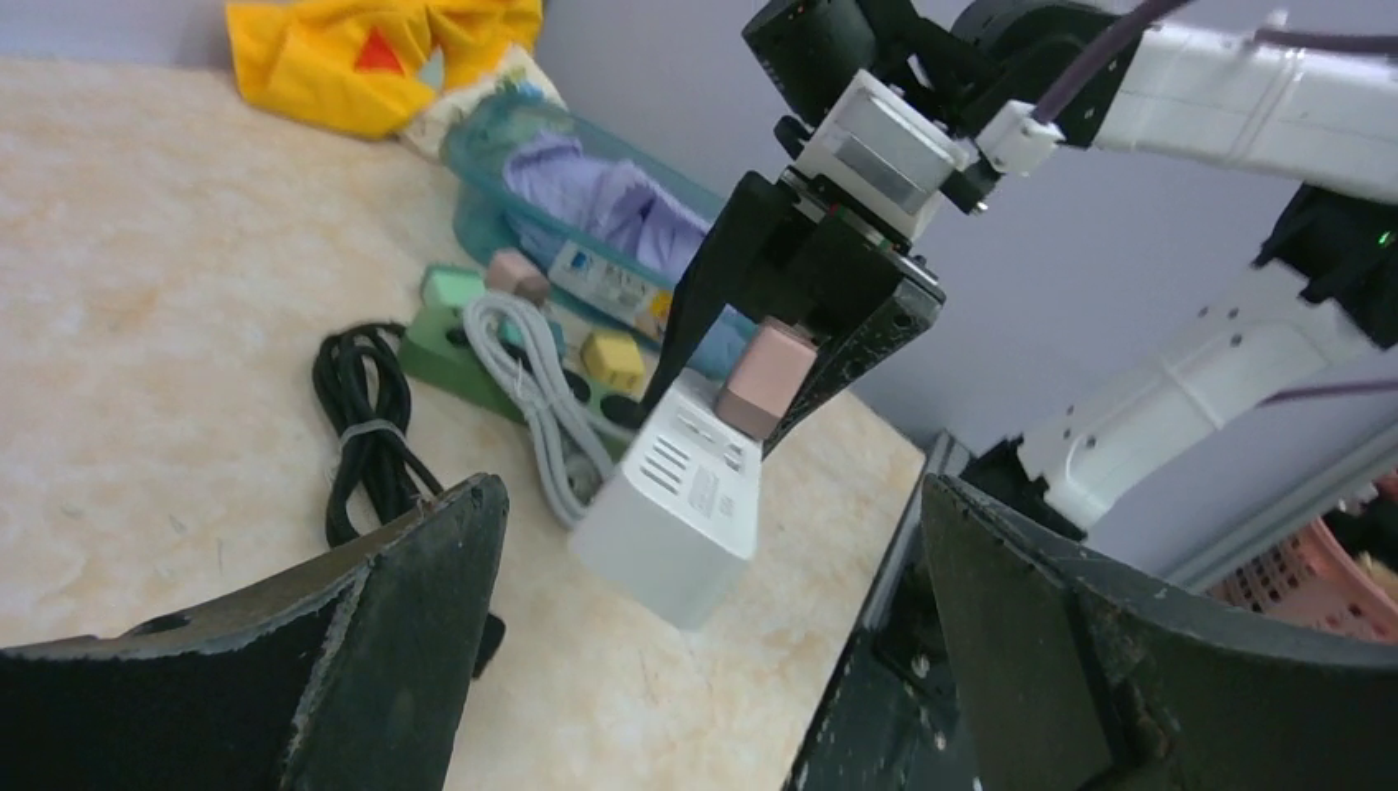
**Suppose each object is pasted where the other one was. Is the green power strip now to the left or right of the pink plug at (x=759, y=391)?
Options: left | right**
right

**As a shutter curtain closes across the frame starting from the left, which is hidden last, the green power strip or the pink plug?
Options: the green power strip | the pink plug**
the pink plug

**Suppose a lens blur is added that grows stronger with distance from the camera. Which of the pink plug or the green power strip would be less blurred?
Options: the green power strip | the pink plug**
the pink plug

